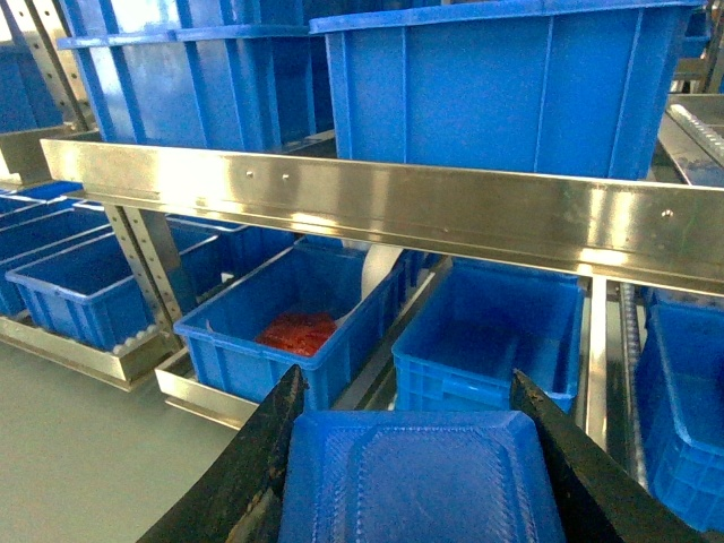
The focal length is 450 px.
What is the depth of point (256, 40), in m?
0.572
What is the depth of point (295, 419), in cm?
8.5
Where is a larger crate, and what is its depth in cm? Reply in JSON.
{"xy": [680, 460], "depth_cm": 65.9}
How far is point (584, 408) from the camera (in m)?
0.941
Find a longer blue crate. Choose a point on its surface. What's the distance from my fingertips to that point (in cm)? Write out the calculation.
Where the fingertips would meet: pixel (409, 383), depth ≈ 10.0 cm
Longer blue crate: pixel (518, 85), depth ≈ 42.2 cm
Forward = object depth − fingertip depth = 42.2 − 10.0 = 32.2 cm
Right of the fingertips ≈ 13.0 cm
Down from the fingertips ≈ -20.6 cm
Distance = √(forward² + right² + down²) = √(32.2² + 13.0² + (-20.6)²) = 40.4 cm
